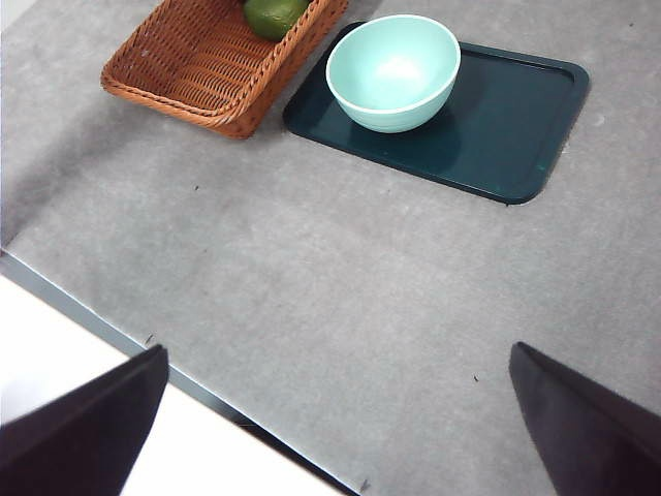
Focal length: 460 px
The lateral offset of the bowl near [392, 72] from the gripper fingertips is 5 centimetres right.
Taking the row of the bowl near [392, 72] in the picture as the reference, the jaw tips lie below it.
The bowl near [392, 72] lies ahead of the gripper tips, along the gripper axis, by 39 centimetres.
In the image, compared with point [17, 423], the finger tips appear higher.
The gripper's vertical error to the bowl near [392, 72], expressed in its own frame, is 7 centimetres up.
